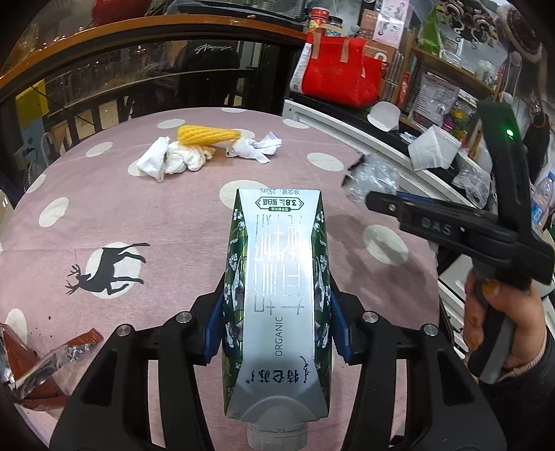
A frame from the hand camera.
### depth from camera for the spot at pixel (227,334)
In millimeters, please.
Approximately 81mm.

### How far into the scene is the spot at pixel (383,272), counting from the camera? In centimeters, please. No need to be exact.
I'd say 21cm.

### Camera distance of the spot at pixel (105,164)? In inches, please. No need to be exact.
The spot at pixel (105,164) sits about 11in away.

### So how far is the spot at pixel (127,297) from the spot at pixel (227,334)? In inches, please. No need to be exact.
About 5in apart.

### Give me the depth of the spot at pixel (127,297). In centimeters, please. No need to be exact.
15cm or so.

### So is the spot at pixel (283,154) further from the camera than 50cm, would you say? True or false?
false

